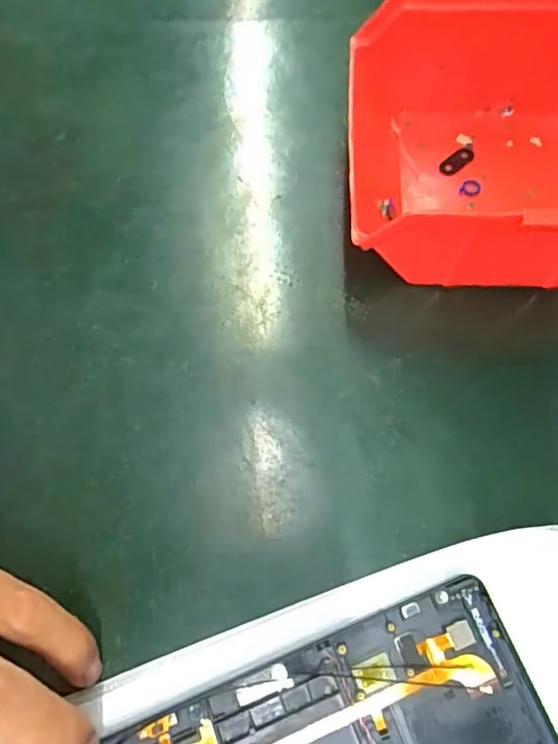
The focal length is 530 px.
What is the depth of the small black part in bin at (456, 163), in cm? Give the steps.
Opposite edges: (441, 173), (472, 149)
Physical size ≈ 2.1 cm
Apparent size = √((472 − 441)² + (173 − 149)²) = 39 px
Distance = focal length × physical size ÷ apparent size = 530 × 2.1 ÷ 39 = 28.5 cm
